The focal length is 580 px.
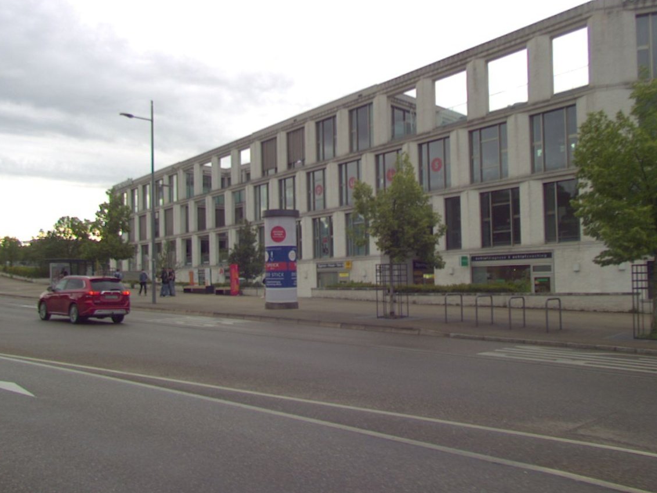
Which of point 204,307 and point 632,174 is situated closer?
point 632,174

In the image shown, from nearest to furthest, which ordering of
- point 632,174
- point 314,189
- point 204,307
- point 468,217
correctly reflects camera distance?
1. point 632,174
2. point 204,307
3. point 468,217
4. point 314,189

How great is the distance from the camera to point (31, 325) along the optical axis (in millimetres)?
19622

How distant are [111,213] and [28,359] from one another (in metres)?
26.0

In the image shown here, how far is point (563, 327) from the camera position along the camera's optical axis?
1659cm

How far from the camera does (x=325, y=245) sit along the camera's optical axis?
48270 mm

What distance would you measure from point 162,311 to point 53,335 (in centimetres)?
1052

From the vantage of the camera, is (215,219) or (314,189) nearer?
(314,189)

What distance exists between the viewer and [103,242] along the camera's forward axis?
1356 inches

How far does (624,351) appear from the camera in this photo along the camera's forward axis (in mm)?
12963

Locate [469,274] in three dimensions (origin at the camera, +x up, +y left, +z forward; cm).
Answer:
(-174, -880, 3638)

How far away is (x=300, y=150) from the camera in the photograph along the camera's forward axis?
167 ft

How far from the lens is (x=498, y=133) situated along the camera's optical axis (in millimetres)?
35410

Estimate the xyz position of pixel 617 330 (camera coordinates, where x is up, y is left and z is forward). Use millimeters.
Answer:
(-2315, -8166, 16594)

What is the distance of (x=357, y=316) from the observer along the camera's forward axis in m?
20.7

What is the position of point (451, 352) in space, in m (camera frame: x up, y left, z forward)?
(-2.29, -2.73, 12.96)

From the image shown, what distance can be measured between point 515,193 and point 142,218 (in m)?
56.4

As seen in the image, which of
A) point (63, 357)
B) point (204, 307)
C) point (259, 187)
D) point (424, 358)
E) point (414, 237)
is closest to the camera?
point (63, 357)

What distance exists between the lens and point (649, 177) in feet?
47.7

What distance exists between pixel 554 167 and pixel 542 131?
7.05 ft

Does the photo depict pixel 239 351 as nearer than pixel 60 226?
Yes

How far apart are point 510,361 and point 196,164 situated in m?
58.2

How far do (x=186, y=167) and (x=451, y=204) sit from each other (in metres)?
38.8
